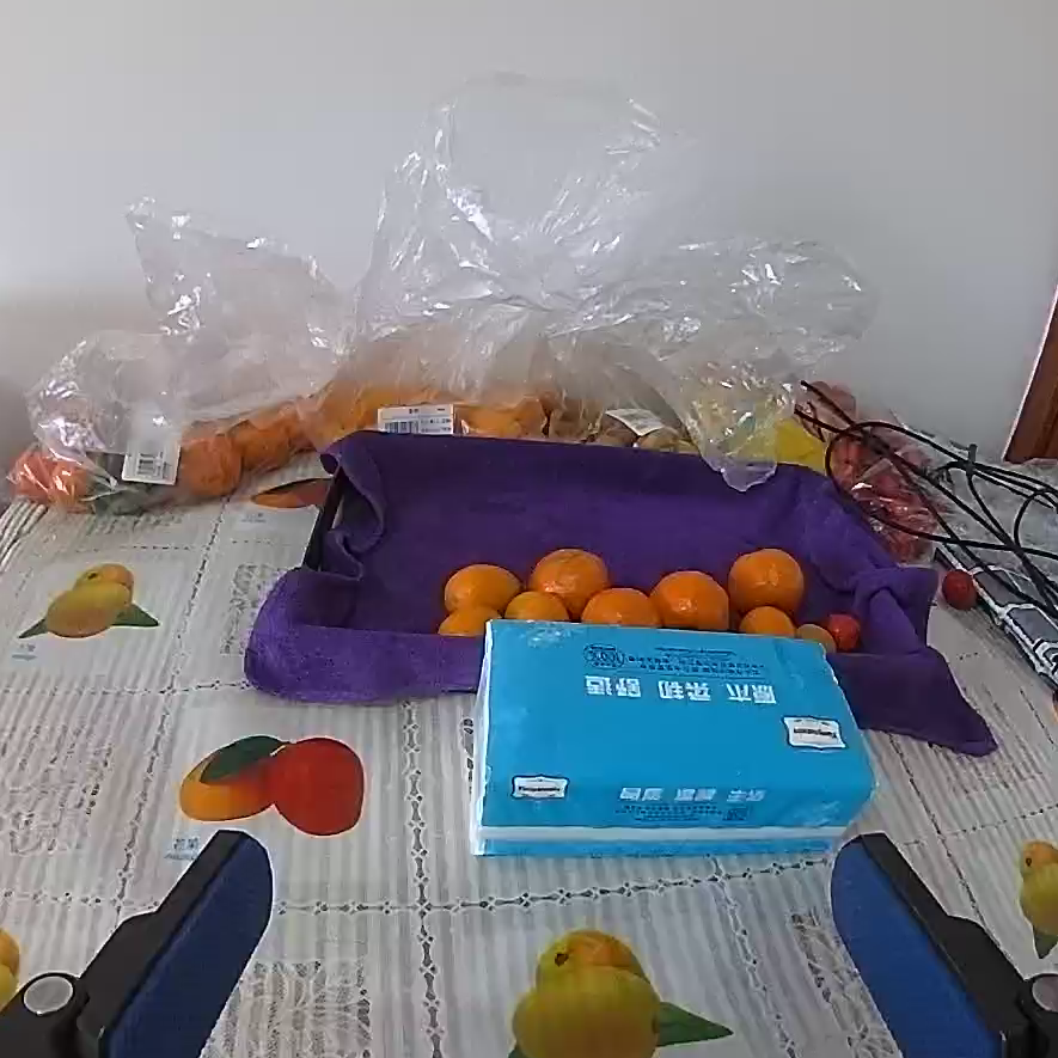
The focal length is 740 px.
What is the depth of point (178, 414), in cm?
38.4
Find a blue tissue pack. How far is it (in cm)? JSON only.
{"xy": [613, 737], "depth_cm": 26.5}
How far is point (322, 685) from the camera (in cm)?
33.1
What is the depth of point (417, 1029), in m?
0.226
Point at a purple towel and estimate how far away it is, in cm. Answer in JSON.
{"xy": [447, 521], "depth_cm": 46.0}
